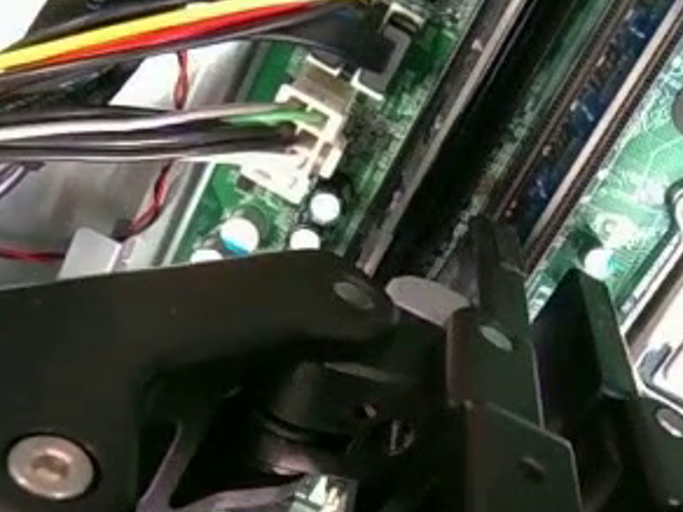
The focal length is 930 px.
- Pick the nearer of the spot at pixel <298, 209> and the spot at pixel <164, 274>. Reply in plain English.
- Closer: the spot at pixel <164, 274>
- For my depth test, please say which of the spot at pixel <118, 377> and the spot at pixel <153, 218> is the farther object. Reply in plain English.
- The spot at pixel <153, 218>, by depth.
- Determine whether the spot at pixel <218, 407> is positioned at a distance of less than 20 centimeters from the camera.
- yes
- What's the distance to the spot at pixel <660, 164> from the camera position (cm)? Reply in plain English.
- Close to 18.6 centimeters.
